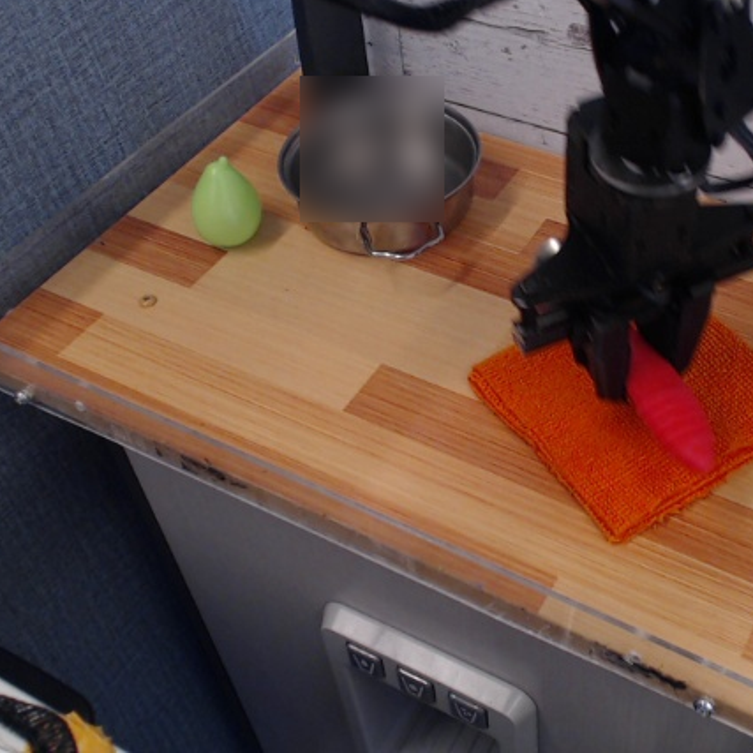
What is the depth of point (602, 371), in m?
0.402
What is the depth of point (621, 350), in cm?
39.8
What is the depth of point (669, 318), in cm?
41.8
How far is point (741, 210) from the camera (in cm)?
39.9
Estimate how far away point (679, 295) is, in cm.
40.0
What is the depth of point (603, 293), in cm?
38.6
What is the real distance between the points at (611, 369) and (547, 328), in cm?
3.4
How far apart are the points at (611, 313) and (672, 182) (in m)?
0.062
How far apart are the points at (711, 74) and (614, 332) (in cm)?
11.0
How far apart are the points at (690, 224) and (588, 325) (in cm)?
5.1
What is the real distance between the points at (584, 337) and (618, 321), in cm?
1.5
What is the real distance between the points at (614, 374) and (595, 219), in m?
0.063
